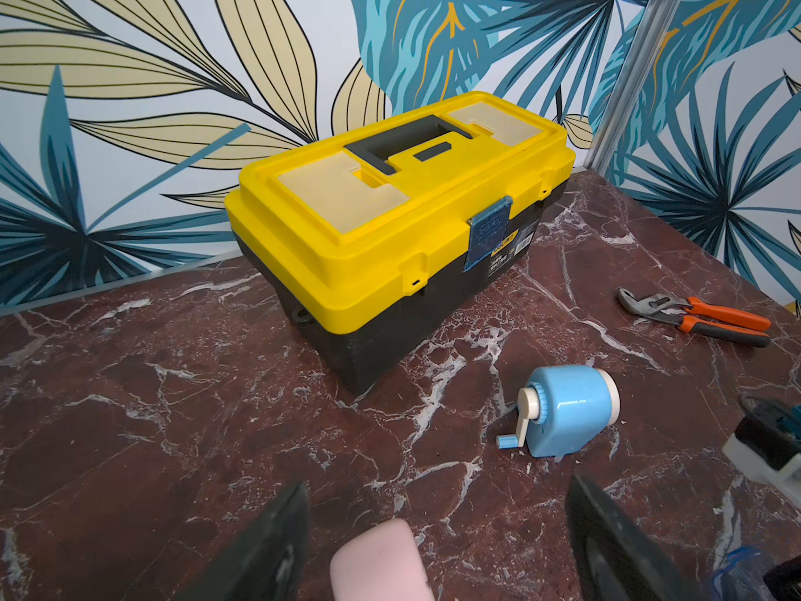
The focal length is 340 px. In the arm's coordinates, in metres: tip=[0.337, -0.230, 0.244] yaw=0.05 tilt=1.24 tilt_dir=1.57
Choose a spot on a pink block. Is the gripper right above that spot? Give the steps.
Pink block: pixel (377, 570)
Going straight down, the gripper lands at: (407, 573)
Offset right in the picture ≈ -0.019 m
Offset up in the picture ≈ 0.001 m
Picture right, in the arm's axes = (cos(yaw), sin(yaw)) = (cos(0.05), sin(0.05)) = (0.999, 0.050)
Picture up, in the arm's axes = (-sin(yaw), cos(yaw)) = (-0.050, 0.999)
Move = offset right · picture right + offset up · picture up = -0.019 · (0.999, 0.050) + 0.001 · (-0.050, 0.999) = (-0.019, 0.000) m
New position = tip + move = (0.337, -0.230) + (-0.019, 0.000) = (0.318, -0.230) m
Length of the move = √((-0.019)² + 0.000²) = 0.019 m
Lined up (within 0.02 m)? 0.019 < 0.02, so yes
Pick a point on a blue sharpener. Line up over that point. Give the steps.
Blue sharpener: pixel (567, 395)
Going straight down, the gripper lands at: (407, 573)
Offset right in the picture ≈ 0.127 m
Offset up in the picture ≈ 0.112 m
Picture right, in the arm's axes = (cos(yaw), sin(yaw)) = (cos(0.05), sin(0.05)) = (0.999, 0.050)
Picture up, in the arm's axes = (-sin(yaw), cos(yaw)) = (-0.050, 0.999)
Move = offset right · picture right + offset up · picture up = 0.127 · (0.999, 0.050) + 0.112 · (-0.050, 0.999) = (0.121, 0.118) m
New position = tip + move = (0.337, -0.230) + (0.121, 0.118) = (0.458, -0.112) m
Length of the move = √(0.121² + 0.118²) = 0.169 m
Lined up before moving (within 0.02 m)? 0.169 ≥ 0.02, so no
